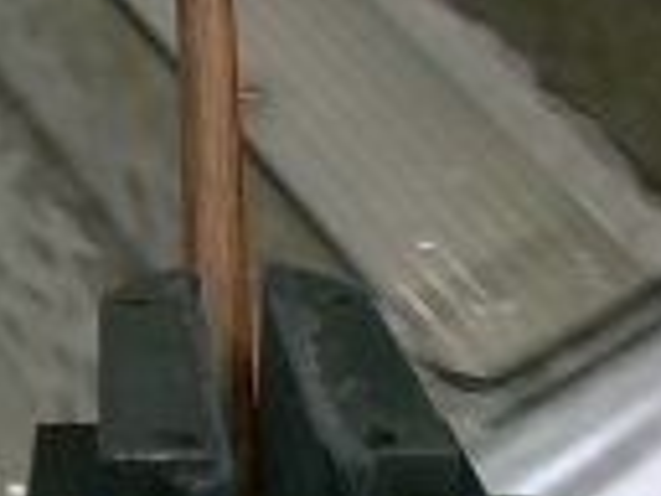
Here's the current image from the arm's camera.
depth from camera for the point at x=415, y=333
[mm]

About 316 mm.

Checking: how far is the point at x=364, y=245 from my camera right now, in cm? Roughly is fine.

About 33 cm.

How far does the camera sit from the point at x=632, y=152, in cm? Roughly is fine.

About 35 cm.

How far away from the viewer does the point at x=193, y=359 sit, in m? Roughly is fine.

About 0.09 m.

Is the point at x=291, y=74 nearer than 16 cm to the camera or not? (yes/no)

No.

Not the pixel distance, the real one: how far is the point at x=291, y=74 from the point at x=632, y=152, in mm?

About 105 mm.

